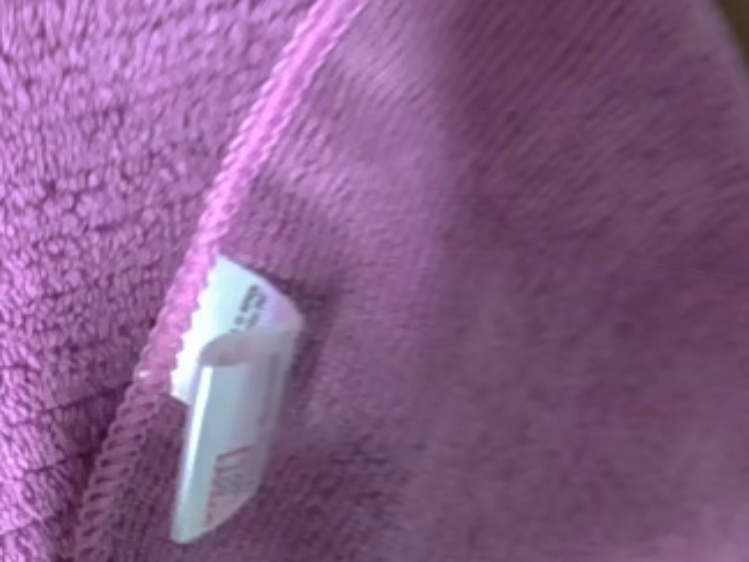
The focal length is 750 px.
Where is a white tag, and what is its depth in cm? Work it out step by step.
Position in the image: (248, 320)
Opposite edges: (190, 539), (257, 275)
Span in the image = √((257 − 190)² + (539 − 275)²) = 272 px
Physical span ≈ 4.2 cm
Distance from the camera = focal length × physical span / span in the image = 750 × 4.2 / 272 = 11.6 cm
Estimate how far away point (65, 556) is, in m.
0.114
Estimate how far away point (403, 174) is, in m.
0.117
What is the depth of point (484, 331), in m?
0.127
